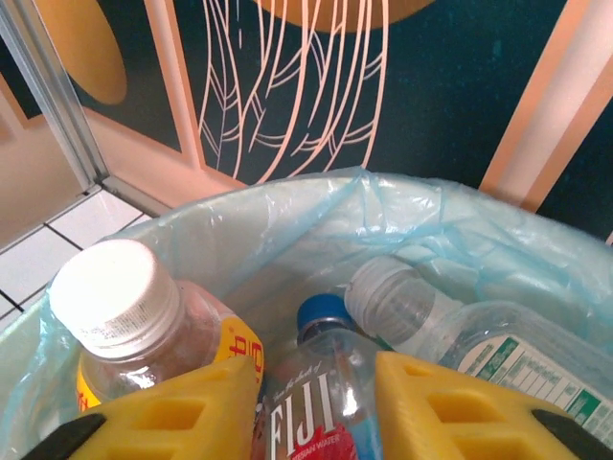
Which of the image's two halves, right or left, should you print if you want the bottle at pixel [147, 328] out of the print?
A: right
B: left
A
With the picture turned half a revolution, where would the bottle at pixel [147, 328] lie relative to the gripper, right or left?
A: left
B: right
B
